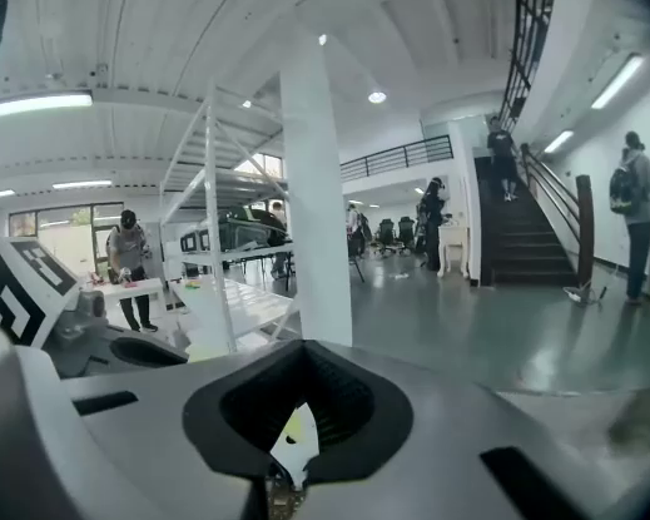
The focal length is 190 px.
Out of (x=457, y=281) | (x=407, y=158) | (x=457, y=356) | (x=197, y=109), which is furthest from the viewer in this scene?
(x=407, y=158)

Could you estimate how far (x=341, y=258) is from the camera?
1122 mm

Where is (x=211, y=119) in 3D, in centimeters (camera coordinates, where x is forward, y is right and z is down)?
(65.8, -52.5, -66.1)

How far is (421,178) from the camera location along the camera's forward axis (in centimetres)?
493.7

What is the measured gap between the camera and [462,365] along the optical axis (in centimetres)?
106.3

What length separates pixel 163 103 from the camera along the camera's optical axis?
1.21 m

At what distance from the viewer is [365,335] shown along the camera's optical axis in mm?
1627

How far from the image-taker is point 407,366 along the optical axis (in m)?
0.07

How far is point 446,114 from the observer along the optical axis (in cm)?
418.1

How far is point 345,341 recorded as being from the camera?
1.20 meters

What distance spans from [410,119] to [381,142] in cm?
119.4

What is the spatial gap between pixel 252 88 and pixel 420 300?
2910mm

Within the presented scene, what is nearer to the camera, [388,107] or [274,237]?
[274,237]

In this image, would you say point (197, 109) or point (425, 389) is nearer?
point (425, 389)

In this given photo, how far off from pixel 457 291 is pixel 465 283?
10.77 inches

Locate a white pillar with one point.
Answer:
(317,186)

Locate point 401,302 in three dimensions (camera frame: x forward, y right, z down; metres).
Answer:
(2.157, 0.904, 0.505)

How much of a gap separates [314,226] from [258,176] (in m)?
0.44
